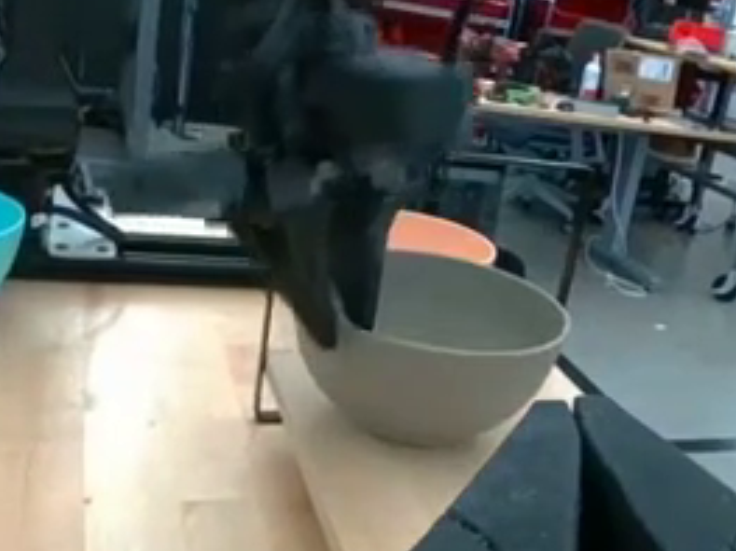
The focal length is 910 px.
**Question:** Depth of the shelf at (393, 510) from the viewer?
**Answer:** around 42 centimeters

**Question:** Is point (247, 202) farther from the camera than point (678, 339), or is it the other way around?
**Answer:** point (678, 339)

**Question:** does the camera sit more than 600 centimeters from point (726, 82)
Return a boolean.
**Answer:** false

**Question:** Give me the depth of point (485, 169).
**Answer:** around 319 centimeters

**Question:** Looking at this photo, what's the depth of point (720, 418)?
**Answer:** around 261 centimeters

**Question:** What's the camera depth reading for point (709, 415)?
**Answer:** around 262 centimeters

**Question:** What distance separates point (577, 303) from the camera?
**Answer:** around 345 centimeters

**Question:** What's the as-the-crow-flies distance from the shelf at (393, 510) to point (247, 202)?
**Answer:** around 16 centimeters

